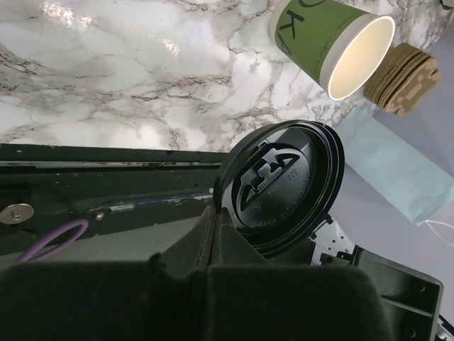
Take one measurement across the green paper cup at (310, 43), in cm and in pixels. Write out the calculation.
True span ≈ 12.9 cm
Edges: (269, 31), (379, 63)
Apparent span = √((379 - 269)² + (63 - 31)²) = 115 px
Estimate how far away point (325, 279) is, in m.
0.032
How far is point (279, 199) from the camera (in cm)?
17.7
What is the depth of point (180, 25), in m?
0.259
